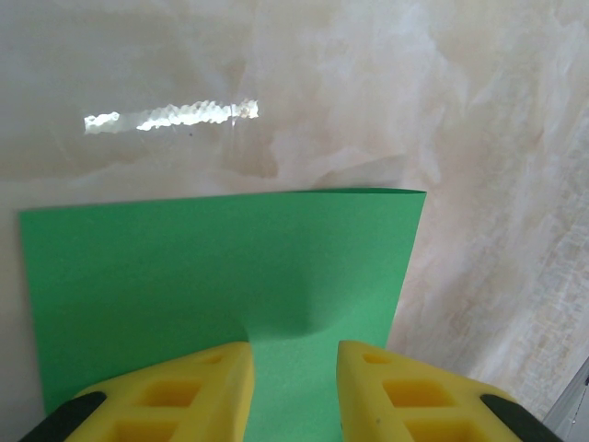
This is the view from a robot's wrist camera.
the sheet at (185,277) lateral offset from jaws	2 cm left
